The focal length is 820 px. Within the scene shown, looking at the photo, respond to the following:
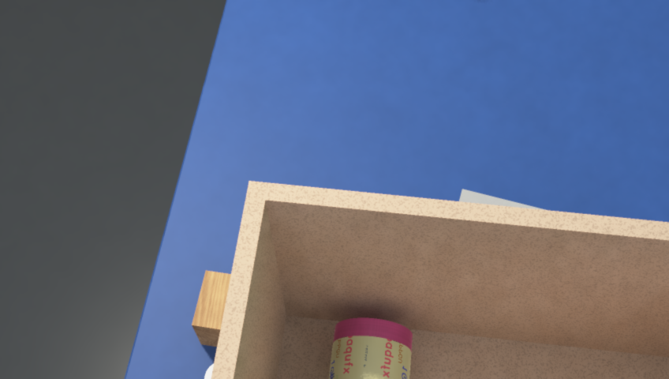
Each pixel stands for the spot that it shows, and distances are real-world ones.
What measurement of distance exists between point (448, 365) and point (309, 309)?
0.128 metres

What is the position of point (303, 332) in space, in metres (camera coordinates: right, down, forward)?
(-0.027, 0.125, 0.714)

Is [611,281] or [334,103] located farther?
[334,103]

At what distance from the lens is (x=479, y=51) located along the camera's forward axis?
86.3 centimetres

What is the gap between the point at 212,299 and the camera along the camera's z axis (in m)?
0.680

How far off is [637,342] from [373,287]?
228 mm

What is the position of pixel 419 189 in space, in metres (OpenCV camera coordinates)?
(0.081, 0.000, 0.784)

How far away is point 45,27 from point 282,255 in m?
1.353

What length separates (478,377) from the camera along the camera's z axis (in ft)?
2.274

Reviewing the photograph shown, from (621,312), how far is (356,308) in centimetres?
20.9

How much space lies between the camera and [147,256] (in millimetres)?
1500

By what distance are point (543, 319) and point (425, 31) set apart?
35.7cm

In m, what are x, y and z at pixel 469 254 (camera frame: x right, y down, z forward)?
(0.093, 0.045, 0.567)

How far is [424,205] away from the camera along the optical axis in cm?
52.8

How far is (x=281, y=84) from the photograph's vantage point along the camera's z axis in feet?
2.773

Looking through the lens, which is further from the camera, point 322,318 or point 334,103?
point 334,103

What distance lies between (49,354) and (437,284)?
0.999m

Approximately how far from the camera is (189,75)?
169.5 centimetres

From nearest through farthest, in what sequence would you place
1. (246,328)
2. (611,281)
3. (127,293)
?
(246,328), (611,281), (127,293)

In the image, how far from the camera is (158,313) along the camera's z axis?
727mm

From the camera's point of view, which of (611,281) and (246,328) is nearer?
(246,328)

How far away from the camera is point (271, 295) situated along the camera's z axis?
2.002 ft

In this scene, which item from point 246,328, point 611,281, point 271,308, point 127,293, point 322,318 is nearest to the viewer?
point 246,328
